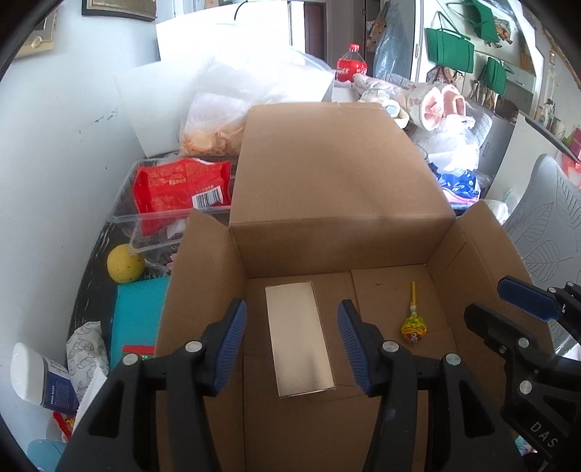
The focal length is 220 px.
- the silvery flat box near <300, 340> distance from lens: 16.8 cm
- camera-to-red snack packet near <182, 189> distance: 26.4 cm
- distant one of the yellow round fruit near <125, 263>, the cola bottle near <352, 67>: the cola bottle
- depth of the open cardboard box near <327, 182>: 20.9 cm
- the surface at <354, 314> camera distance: 10.2 cm
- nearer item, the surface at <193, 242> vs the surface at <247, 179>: the surface at <193, 242>
